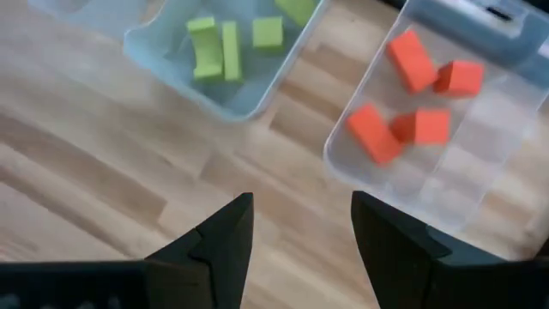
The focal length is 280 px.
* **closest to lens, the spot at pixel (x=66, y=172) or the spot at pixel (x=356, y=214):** the spot at pixel (x=356, y=214)
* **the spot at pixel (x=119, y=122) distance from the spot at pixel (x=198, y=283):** 13.3 inches
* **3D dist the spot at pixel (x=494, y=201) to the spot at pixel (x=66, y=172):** 20.2 inches
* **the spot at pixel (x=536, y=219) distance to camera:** 12.3 inches
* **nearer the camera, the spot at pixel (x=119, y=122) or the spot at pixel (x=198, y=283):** the spot at pixel (x=198, y=283)
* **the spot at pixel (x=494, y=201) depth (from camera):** 12.5 inches
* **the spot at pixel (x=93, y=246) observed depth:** 13.4 inches
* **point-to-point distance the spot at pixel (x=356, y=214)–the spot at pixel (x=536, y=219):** 13.5 inches
